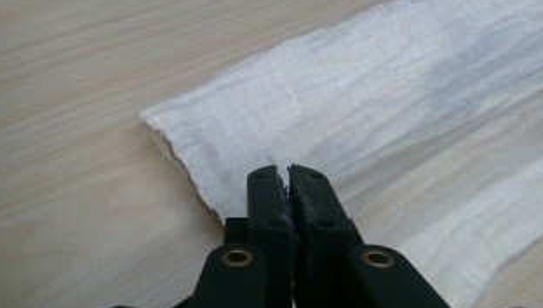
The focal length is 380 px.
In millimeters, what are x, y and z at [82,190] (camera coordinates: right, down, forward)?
(-83, 16, 160)

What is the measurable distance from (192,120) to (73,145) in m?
0.057

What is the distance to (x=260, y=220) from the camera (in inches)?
3.25

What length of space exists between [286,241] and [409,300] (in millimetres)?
27

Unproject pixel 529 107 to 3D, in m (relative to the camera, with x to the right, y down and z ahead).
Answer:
(0.135, -0.024, 0.206)

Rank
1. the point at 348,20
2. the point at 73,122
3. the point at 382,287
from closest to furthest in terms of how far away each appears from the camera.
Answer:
1. the point at 382,287
2. the point at 73,122
3. the point at 348,20

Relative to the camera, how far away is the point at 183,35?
0.732ft

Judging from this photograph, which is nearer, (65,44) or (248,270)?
(248,270)

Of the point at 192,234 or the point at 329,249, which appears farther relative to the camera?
the point at 192,234

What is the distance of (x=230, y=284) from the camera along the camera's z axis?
6.4 centimetres

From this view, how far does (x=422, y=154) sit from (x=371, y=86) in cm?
4.4

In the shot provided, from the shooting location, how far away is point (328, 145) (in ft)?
0.587

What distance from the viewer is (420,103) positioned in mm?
197

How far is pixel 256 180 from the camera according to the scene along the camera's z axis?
10.7cm

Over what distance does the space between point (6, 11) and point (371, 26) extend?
0.221 metres

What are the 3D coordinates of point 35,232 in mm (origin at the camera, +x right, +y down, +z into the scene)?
(-97, 32, 147)

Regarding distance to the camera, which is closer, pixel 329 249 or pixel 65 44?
pixel 329 249

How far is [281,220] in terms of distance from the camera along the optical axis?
0.083 m

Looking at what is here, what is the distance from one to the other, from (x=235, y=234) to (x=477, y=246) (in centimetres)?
11.7

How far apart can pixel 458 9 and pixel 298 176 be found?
18.7 cm

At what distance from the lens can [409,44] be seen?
0.714ft

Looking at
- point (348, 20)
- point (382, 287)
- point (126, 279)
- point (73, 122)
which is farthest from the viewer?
point (348, 20)

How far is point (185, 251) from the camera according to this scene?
14.7 cm
